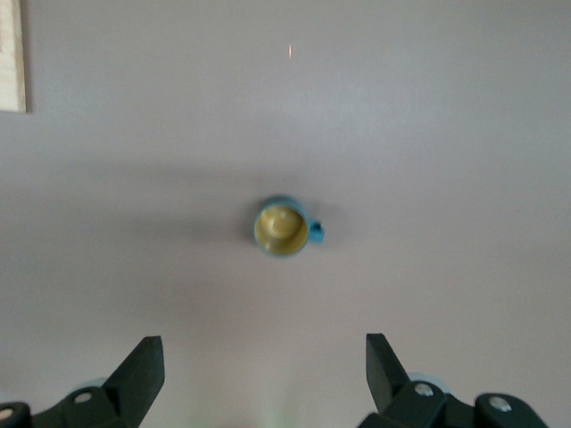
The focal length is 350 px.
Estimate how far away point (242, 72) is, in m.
0.542
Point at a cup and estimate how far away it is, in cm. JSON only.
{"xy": [284, 227], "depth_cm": 58.5}
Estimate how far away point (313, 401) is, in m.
0.669
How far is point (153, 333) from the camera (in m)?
0.638
